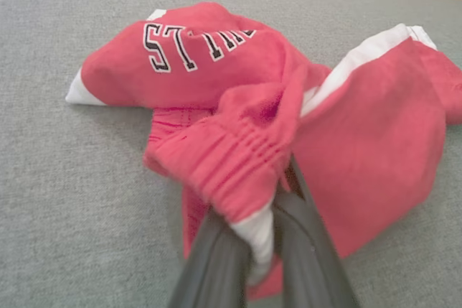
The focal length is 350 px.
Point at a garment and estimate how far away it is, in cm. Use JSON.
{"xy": [239, 141], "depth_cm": 9.0}
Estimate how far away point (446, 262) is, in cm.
17.5
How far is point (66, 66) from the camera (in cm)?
21.2
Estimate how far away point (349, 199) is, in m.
0.14
